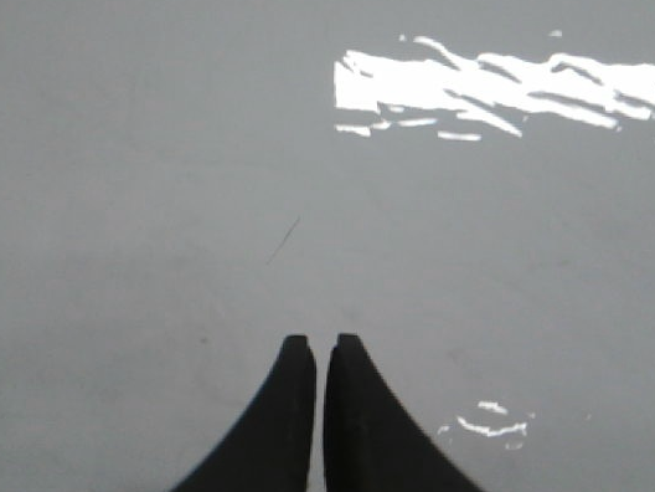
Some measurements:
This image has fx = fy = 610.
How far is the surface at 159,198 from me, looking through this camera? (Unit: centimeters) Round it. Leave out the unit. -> 20
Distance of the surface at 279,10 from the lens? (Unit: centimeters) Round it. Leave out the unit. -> 21
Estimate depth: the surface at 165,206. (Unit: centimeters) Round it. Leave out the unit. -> 20
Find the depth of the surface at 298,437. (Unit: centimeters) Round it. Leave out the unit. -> 8
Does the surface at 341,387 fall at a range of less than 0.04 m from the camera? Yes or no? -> no
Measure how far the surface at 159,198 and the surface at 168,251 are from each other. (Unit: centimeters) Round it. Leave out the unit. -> 2
